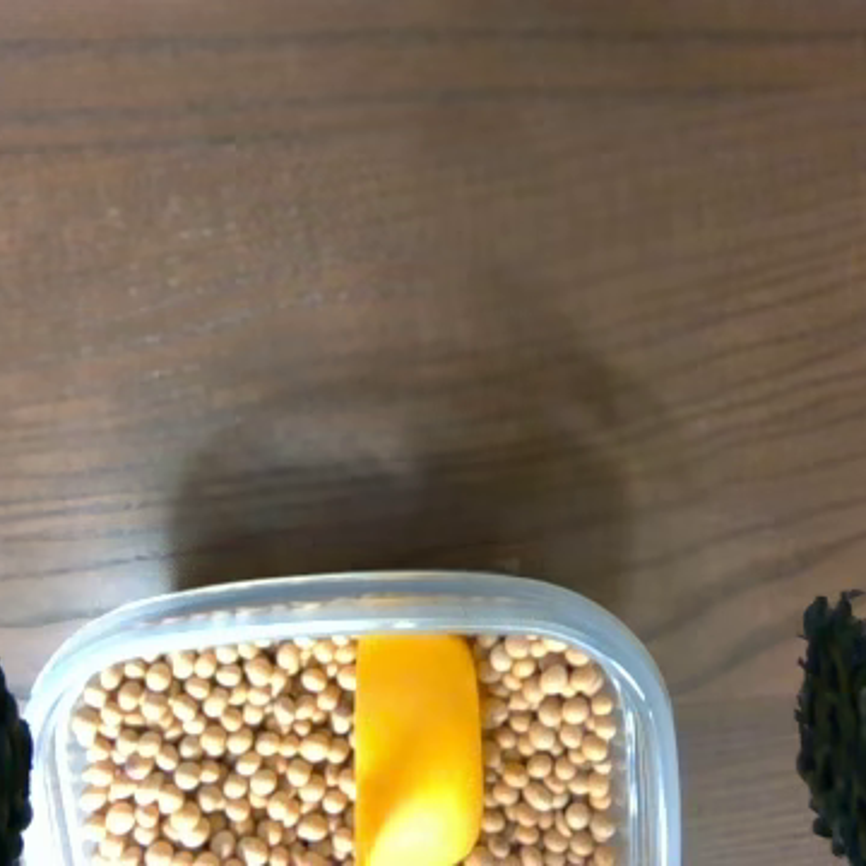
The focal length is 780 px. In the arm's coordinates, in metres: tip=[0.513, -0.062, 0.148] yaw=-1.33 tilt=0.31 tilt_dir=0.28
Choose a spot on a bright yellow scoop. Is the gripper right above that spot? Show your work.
Bright yellow scoop: at (419, 698)
Spot straight below the gripper: (390, 483)
Offset right in the picture ~ 0.009 m
Offset up in the picture ~ -0.040 m
Picture right, in the arm's axes = (cos(yaw), sin(yaw)) = (cos(-1.33), sin(-1.33)) = (0.238, -0.971)
Picture up, in the arm's axes = (-sin(yaw), cos(yaw)) = (0.971, 0.238)
Move = offset right * picture right + offset up * picture up = 0.009 * (0.238, -0.971) + (-0.040) * (0.971, 0.238) = (-0.037, -0.018) m
New position = tip + move = (0.513, -0.062) + (-0.037, -0.018) = (0.476, -0.080) m
Distance to move = sqrt((-0.037)**2 + (-0.018)**2) = 0.041 m
Lined up (within 0.02 m)? 0.041 >= 0.02, so no
